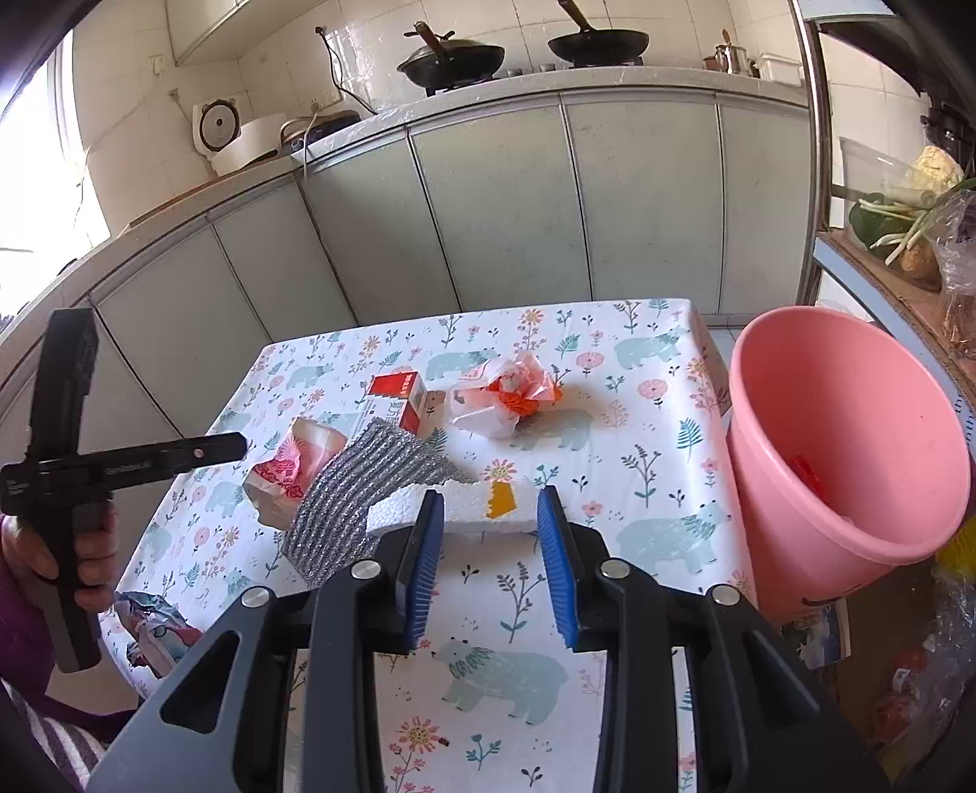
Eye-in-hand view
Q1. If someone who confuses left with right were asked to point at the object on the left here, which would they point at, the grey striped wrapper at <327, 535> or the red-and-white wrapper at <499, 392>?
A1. the red-and-white wrapper

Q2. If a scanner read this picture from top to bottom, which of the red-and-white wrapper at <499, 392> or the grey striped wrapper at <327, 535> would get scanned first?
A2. the red-and-white wrapper

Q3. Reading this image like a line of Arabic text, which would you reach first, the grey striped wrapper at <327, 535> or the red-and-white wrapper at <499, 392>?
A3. the red-and-white wrapper

